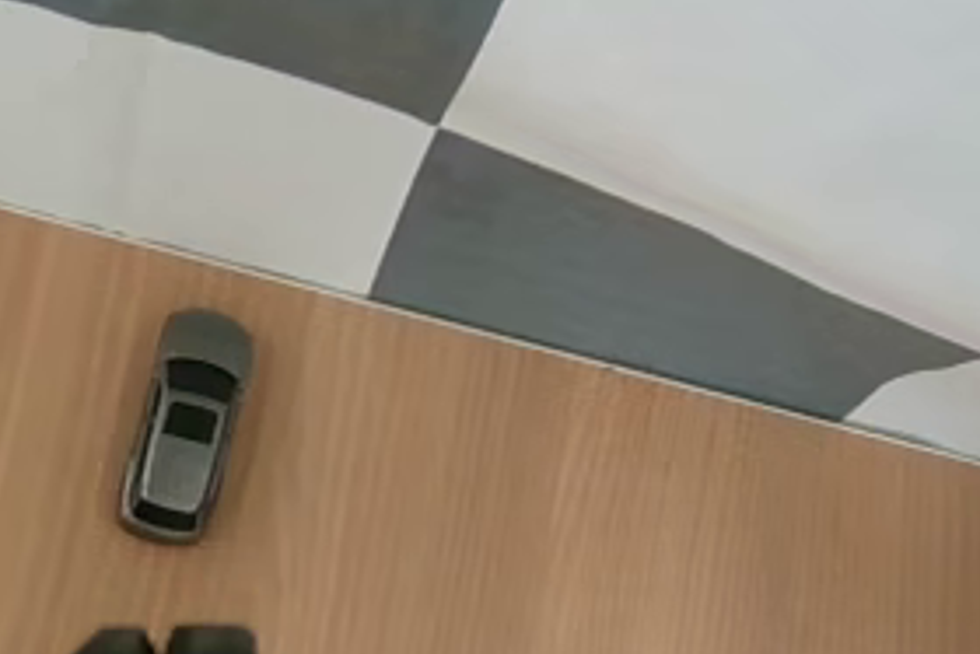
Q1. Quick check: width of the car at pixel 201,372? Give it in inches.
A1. 0.9

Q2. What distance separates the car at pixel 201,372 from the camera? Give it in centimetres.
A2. 38.1

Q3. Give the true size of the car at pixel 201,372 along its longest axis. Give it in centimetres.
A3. 6.7

